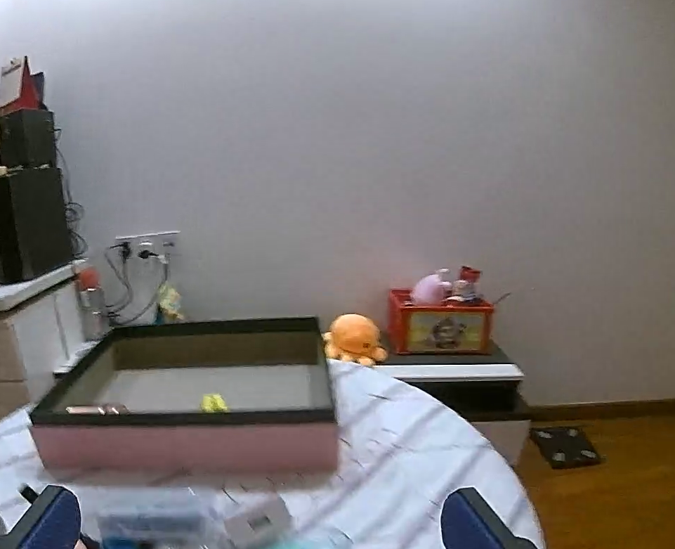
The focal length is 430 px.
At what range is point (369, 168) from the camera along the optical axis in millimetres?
1423

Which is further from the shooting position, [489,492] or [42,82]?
[42,82]

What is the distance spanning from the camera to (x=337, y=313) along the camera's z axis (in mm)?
1515

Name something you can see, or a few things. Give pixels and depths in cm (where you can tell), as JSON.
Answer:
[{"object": "pink-sided tray", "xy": [189, 443], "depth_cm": 30.8}, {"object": "clear box", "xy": [154, 517]}, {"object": "round bench", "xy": [407, 450], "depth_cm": 35.3}]

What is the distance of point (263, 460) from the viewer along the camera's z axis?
31.7cm

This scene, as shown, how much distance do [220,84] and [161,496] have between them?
1.385 meters

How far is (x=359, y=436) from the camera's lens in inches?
14.77

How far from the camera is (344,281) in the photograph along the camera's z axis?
149.5cm

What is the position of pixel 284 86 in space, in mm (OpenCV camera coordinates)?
(-149, -638, 1352)

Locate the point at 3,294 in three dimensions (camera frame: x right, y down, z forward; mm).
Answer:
(-927, 8, 957)

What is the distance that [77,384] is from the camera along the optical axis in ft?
1.287

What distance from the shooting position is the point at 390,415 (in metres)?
0.409

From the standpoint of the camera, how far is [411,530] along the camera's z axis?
257mm

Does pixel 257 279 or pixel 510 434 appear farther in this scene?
pixel 257 279

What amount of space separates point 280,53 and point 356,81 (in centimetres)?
26.3

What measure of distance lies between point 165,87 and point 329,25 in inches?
23.38

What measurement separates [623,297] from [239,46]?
1.741 metres
